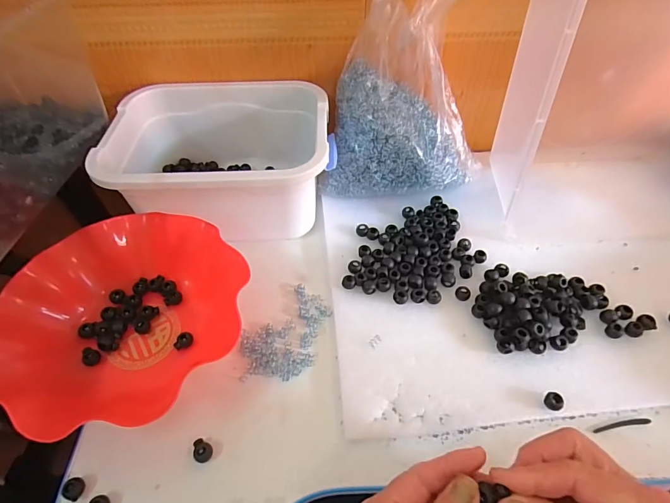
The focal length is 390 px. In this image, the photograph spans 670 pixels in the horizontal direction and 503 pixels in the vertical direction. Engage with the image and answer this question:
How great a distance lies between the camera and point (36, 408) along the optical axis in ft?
1.038

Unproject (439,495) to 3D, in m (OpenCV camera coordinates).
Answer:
(0.069, 0.160, 0.255)

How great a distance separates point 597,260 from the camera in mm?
453

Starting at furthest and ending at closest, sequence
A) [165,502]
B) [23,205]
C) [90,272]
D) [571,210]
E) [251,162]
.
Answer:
[251,162] > [571,210] > [90,272] > [23,205] > [165,502]

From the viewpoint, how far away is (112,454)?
1.108ft

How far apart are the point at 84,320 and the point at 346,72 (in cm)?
40.5

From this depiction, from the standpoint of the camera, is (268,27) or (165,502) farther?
(268,27)

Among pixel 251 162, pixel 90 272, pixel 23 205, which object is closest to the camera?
pixel 23 205

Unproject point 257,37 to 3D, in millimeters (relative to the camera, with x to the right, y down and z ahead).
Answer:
(-93, -255, 467)

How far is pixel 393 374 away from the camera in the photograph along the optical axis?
14.61 inches

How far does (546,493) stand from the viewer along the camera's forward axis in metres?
0.234

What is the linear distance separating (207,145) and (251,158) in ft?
0.210

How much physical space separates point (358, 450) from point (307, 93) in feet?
1.325

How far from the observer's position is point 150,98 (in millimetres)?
484

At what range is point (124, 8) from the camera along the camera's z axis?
43.6 cm

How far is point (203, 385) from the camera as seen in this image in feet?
1.216

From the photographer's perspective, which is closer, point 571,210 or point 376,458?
point 376,458

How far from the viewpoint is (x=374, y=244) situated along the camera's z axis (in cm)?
46.3

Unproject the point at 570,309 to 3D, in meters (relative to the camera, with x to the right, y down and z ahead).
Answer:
(0.241, 0.059, 0.399)

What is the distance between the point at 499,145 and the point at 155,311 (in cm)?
47.8

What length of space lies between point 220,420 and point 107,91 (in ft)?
1.423

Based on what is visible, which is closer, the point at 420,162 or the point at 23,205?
the point at 23,205

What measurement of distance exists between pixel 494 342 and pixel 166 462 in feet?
1.048
